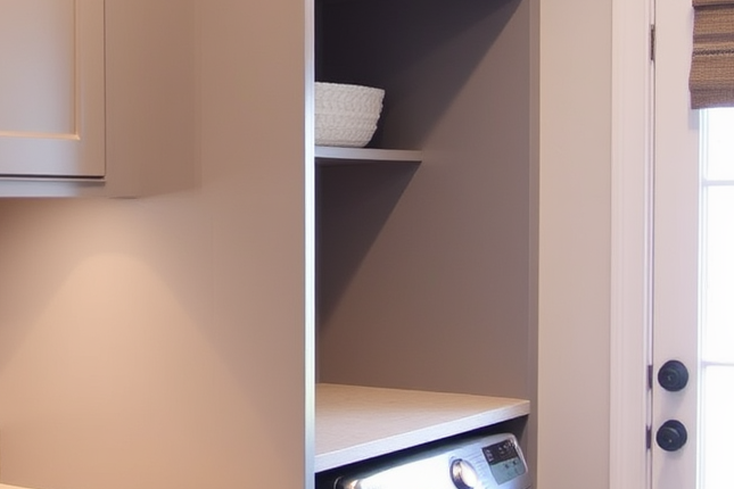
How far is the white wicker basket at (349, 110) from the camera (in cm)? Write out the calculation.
Endpoints: (313, 113), (381, 113)
True span ≈ 15.2 cm
Span in pixels = 381 − 313 = 68 px
Focal length ≈ 1430 px
Depth = focal length × true span / span in pixels = 1430 × 15.2 / 68 = 319.6 cm
